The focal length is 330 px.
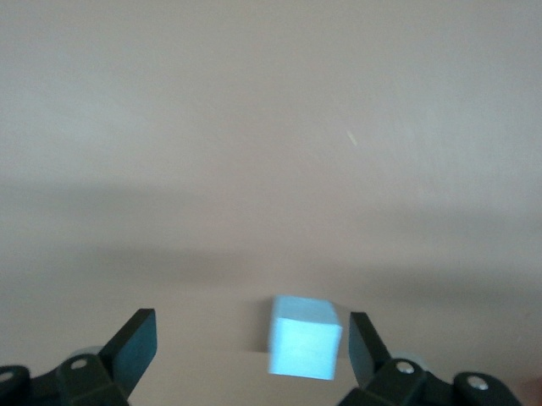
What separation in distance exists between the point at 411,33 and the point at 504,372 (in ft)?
1.30

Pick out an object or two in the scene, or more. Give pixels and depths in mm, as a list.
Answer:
- blue block [305,337]: 319 mm

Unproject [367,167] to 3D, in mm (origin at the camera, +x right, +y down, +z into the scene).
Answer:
(101, -43, 352)

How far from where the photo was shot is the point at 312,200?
0.36m

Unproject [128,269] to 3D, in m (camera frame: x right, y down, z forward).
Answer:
(-0.162, 0.070, 0.363)

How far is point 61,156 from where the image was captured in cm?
34.9

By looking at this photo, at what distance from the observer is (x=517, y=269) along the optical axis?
36.6 cm

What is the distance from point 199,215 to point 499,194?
0.33 meters

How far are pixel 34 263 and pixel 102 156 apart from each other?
0.14 meters

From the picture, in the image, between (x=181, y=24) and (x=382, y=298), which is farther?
(x=382, y=298)

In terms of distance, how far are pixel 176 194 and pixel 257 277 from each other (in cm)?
12.6

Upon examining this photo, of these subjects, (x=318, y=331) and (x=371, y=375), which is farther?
(x=318, y=331)

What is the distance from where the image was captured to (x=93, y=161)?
1.149 feet

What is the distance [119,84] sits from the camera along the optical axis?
342 millimetres

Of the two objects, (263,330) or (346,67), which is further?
(263,330)

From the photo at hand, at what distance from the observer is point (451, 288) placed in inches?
14.48

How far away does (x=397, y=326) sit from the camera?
14.63 inches

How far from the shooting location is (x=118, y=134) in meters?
0.35
